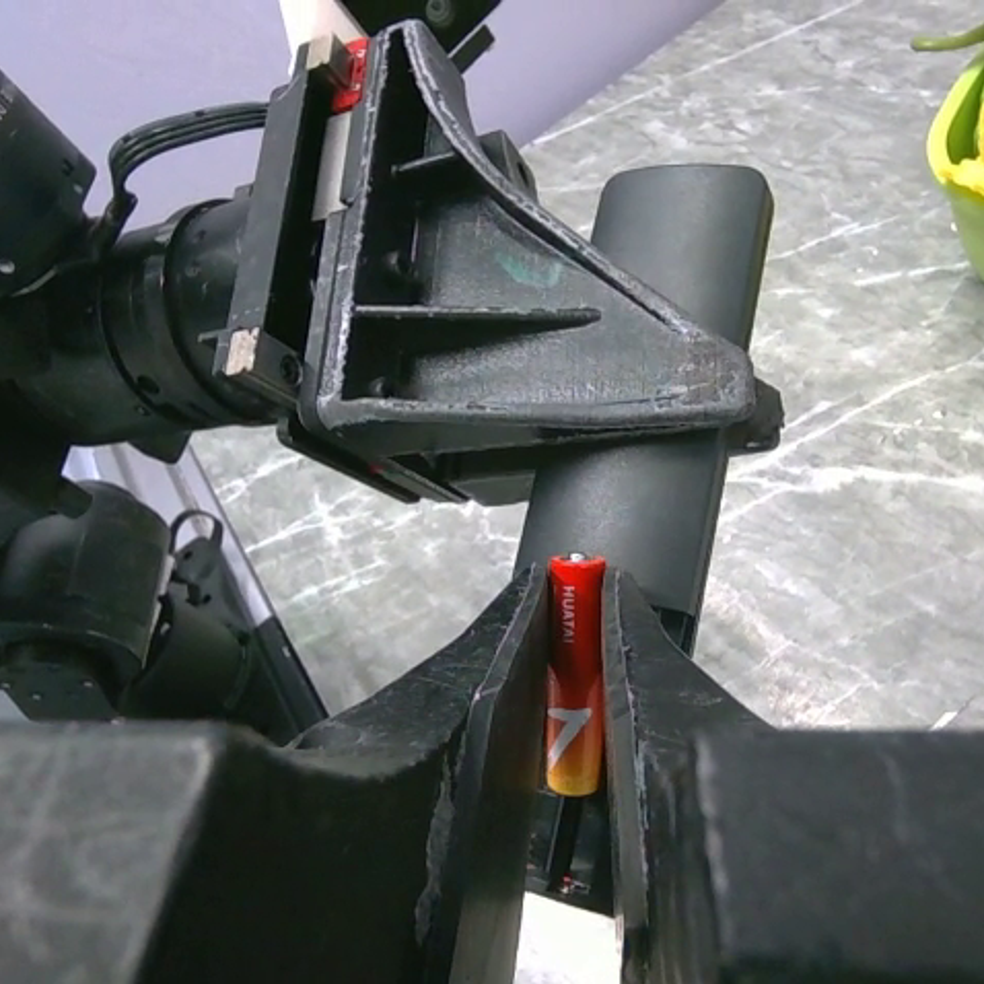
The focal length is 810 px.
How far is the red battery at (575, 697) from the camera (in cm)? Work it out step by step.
Actual span ~ 4.4 cm
Edges: (574, 795), (577, 554)
Apparent span = sqrt((577 - 574)**2 + (795 - 554)**2) = 241 px
Depth = focal length * actual span / apparent span = 810 * 4.4 / 241 = 14.8 cm
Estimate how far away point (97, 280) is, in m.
0.20
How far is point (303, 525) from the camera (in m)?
0.48
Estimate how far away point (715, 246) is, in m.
0.17
